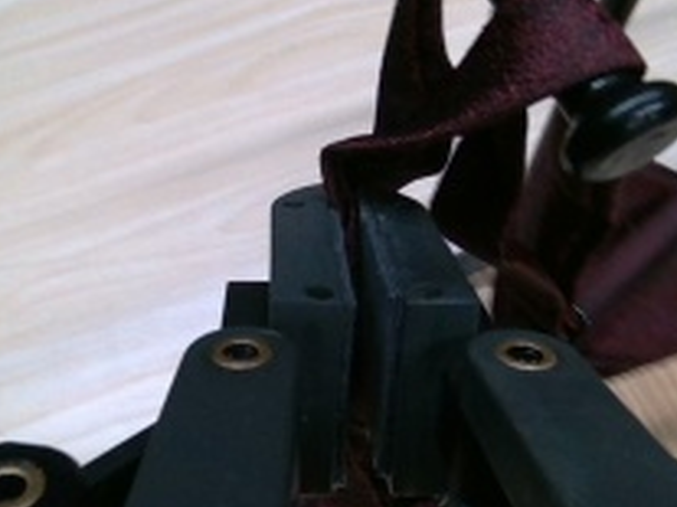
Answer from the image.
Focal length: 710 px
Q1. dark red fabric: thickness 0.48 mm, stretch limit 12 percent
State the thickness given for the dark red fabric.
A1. The dark red fabric is given as 0.48 mm thick.

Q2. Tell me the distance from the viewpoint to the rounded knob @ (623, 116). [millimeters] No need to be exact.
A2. roughly 64 mm

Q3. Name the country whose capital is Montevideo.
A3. Uruguay

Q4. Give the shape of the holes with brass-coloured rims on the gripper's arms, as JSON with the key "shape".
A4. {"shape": "round"}

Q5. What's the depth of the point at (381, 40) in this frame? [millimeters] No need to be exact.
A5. roughly 320 mm

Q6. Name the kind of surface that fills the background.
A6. Pale wood-grain surface

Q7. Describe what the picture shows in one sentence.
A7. A black two-jawed gripper has a strip of dark red fabric between its jaws, with more of the fabric and a black knob nearby, over a pale wood-grain surface.

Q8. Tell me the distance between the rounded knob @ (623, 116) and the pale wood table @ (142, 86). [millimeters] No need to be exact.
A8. roughly 286 mm

